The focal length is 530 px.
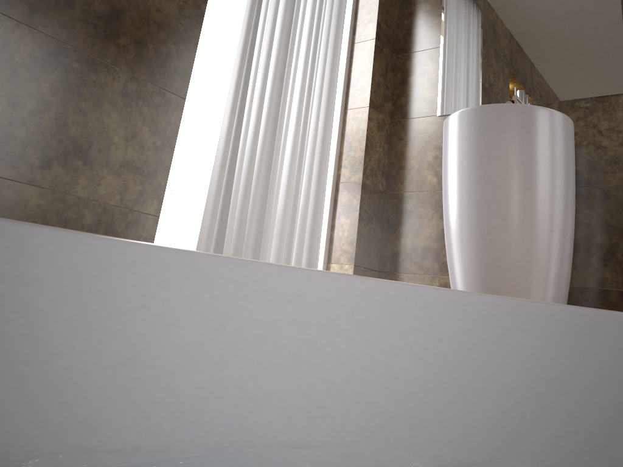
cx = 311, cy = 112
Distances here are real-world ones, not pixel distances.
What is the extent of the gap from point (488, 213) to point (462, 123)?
0.33 m

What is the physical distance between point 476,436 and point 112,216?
3.81 ft

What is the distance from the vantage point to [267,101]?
1812 millimetres

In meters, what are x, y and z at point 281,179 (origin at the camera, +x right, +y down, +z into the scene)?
(-0.10, 0.24, 1.87)

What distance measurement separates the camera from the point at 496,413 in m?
0.41

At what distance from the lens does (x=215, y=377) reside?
0.37 metres

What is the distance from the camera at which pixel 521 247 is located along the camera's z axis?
5.36 feet

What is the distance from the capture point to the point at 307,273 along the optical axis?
0.47 meters

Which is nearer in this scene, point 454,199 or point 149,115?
point 149,115

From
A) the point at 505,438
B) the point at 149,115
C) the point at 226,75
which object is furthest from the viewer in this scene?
the point at 226,75

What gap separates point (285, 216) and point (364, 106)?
2.71 feet

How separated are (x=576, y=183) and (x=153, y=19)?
1609mm

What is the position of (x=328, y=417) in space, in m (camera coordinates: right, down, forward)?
(0.01, 0.22, 0.37)

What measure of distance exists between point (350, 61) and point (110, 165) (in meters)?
1.48

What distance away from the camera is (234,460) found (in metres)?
0.30

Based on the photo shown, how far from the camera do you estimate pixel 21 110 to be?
3.98 ft

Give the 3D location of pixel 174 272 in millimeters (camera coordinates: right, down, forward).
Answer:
(-108, 126, 415)

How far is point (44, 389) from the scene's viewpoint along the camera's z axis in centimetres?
31

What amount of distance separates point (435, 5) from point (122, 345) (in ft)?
8.29

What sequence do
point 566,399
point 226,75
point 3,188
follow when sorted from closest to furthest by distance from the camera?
point 566,399
point 3,188
point 226,75

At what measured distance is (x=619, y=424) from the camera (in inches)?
16.3

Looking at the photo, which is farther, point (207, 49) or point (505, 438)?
point (207, 49)
